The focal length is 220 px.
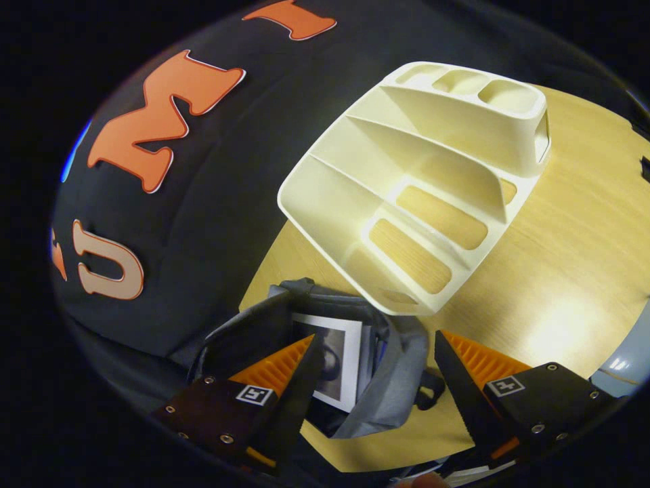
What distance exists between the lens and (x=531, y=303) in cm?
15.7

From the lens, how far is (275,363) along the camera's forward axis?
0.10 meters

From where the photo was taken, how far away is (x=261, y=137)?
17.57 inches

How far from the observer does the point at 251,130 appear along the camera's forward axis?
421mm

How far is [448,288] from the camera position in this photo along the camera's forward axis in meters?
0.25

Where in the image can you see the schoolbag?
(388,385)

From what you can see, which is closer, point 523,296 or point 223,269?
point 523,296

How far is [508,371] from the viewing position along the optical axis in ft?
0.18

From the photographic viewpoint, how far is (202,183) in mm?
443

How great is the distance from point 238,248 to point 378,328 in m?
0.52

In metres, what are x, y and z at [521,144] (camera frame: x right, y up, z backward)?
(0.219, 0.141, -0.147)

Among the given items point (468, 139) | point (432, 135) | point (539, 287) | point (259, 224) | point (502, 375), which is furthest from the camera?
point (259, 224)

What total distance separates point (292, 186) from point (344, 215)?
0.345 ft

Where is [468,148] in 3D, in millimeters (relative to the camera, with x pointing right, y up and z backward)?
(210, 171, -247)

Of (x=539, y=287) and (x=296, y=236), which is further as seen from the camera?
(x=296, y=236)

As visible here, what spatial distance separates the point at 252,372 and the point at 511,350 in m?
0.28

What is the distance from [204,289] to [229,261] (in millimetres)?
166

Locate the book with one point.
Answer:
(337,359)

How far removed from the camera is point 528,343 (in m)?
0.14
